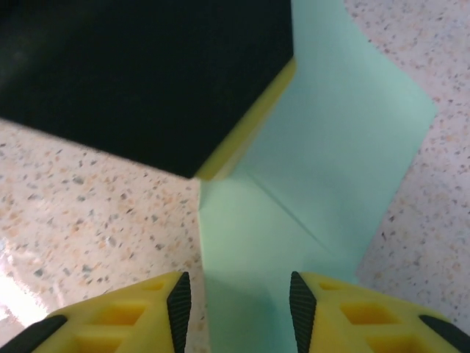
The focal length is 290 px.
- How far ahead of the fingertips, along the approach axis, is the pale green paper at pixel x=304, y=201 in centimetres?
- Around 5.3cm forward.
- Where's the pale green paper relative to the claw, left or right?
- It's right for the pale green paper.
